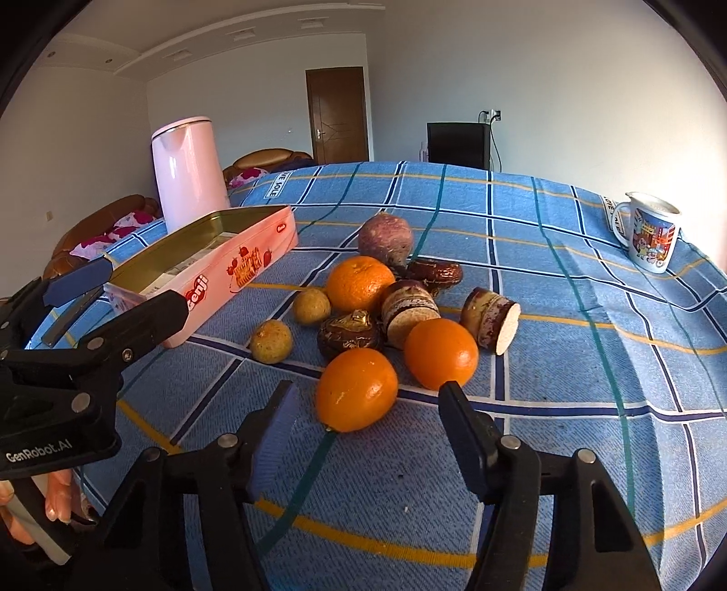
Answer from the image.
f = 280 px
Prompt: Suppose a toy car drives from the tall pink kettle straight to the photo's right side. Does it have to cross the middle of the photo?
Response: Yes.

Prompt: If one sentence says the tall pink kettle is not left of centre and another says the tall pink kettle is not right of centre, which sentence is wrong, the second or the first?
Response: The first.

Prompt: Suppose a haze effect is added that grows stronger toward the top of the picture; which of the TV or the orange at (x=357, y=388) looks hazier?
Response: The TV.

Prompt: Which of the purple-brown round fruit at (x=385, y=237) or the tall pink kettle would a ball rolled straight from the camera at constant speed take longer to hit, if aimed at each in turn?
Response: The tall pink kettle.

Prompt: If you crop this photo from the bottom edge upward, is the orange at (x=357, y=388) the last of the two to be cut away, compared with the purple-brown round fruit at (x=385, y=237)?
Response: No.

